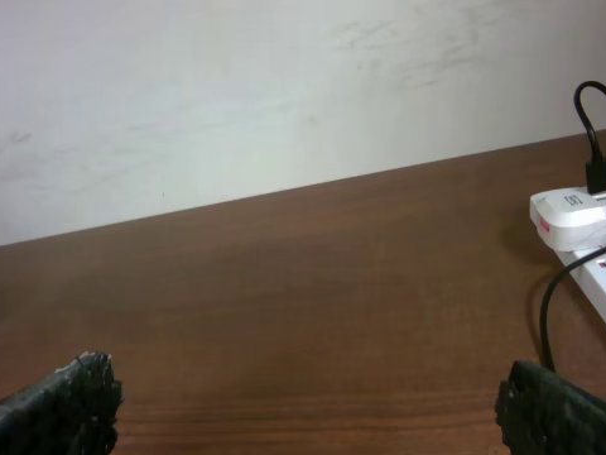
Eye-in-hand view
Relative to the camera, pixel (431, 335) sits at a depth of 32 centimeters.
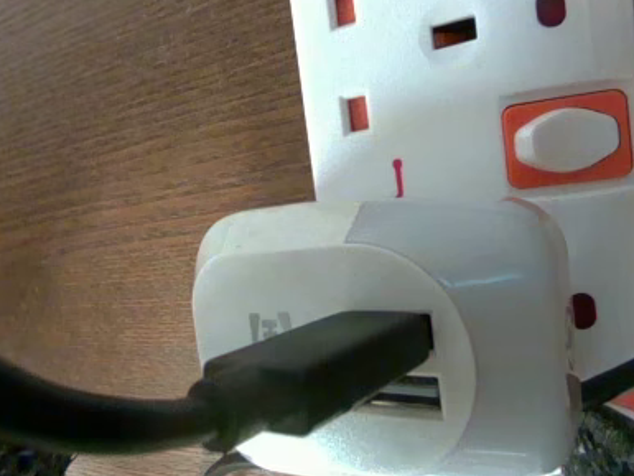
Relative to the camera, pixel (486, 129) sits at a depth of 10 centimeters.
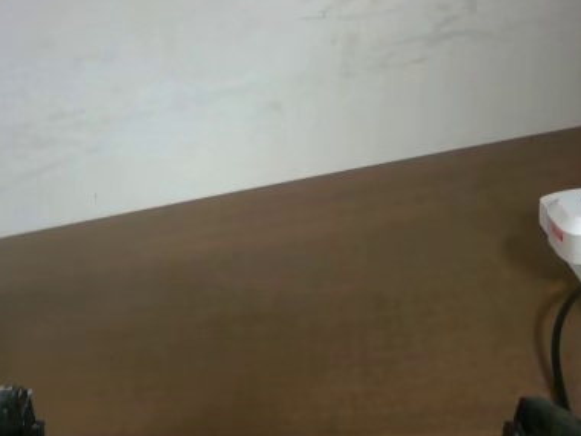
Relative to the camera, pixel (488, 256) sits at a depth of 41 centimeters.
